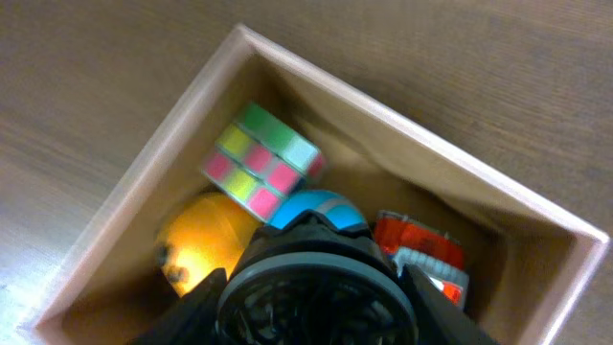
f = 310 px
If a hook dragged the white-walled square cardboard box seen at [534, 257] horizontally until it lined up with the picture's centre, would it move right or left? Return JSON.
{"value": "left"}
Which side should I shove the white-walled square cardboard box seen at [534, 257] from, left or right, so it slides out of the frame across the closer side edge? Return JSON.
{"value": "left"}
